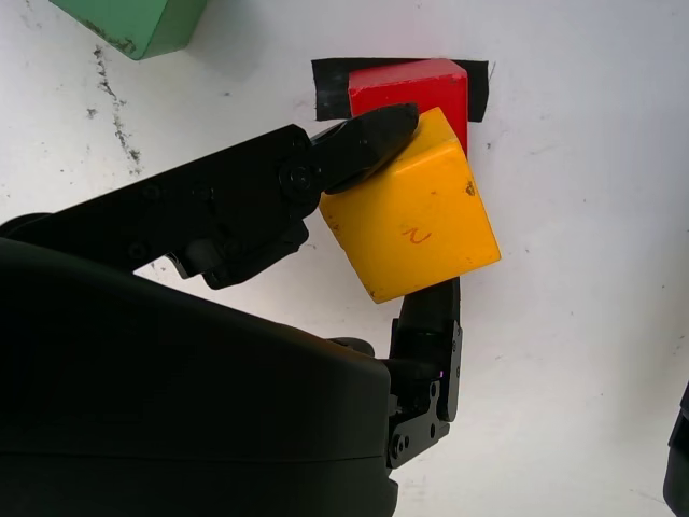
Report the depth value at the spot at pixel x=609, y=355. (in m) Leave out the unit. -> 0.311
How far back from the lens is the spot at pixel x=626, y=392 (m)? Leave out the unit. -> 0.332
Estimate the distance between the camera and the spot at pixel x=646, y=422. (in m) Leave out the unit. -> 0.352
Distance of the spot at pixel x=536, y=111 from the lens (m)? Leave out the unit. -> 0.217
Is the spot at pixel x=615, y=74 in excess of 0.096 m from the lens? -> yes
